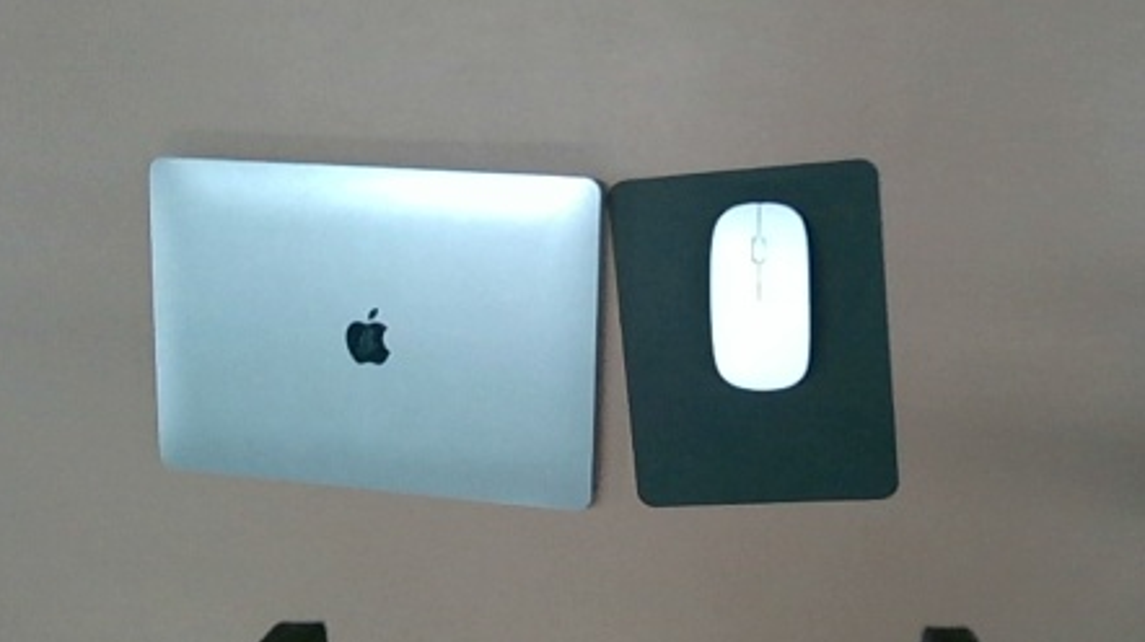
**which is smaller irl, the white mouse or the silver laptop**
white mouse

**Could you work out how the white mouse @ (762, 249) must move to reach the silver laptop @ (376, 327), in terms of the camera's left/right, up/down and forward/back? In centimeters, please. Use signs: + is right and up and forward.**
(-24.3, -4.7, 5.3)

